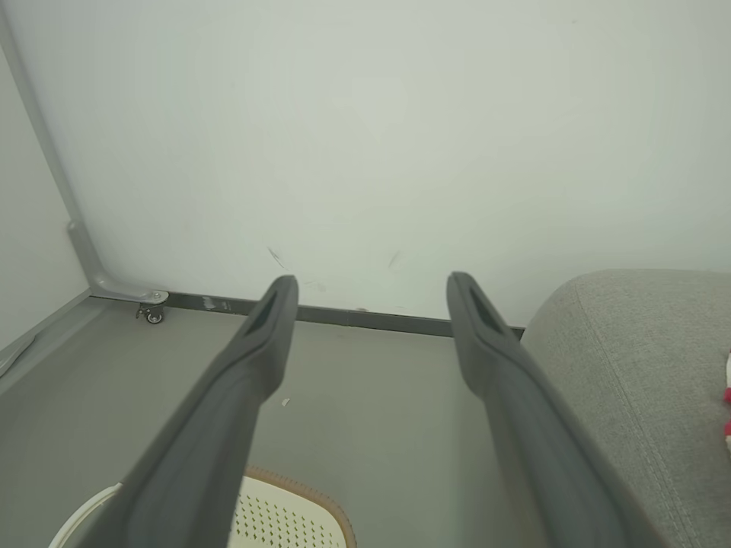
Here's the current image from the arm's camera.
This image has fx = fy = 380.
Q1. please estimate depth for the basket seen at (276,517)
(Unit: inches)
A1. The basket seen at (276,517) has a depth from the camera of 18.2 in.

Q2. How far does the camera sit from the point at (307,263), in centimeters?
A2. The distance between the lens and the point at (307,263) is 81.3 cm.

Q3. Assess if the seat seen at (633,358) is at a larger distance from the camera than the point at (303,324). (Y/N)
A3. N

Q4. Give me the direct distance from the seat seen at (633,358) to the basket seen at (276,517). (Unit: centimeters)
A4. The direct distance between the seat seen at (633,358) and the basket seen at (276,517) works out to 43.6 cm.

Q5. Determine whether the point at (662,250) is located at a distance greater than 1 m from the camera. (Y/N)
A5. N

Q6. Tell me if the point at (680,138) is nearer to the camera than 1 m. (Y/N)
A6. Y

